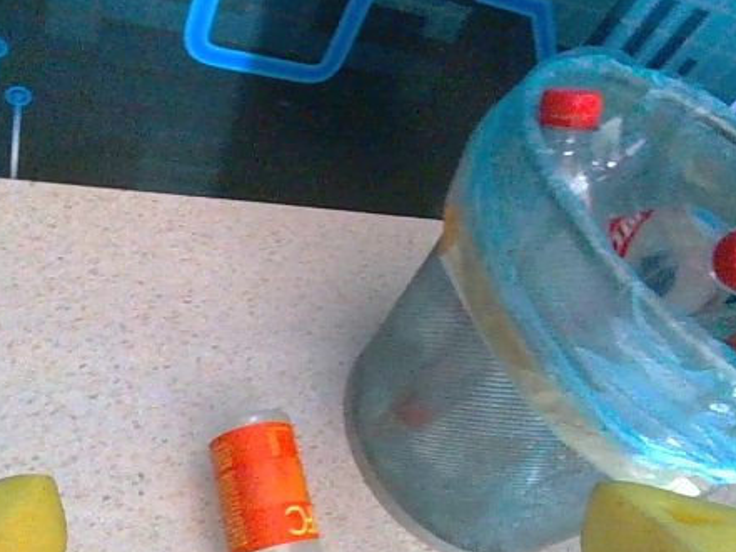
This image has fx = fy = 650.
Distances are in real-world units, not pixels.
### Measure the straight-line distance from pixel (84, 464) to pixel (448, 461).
24 cm.

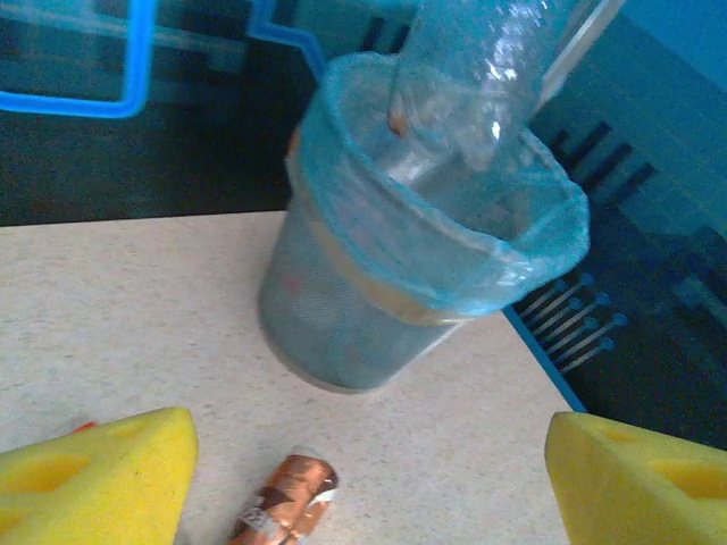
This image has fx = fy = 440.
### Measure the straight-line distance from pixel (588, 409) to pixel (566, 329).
13 cm.

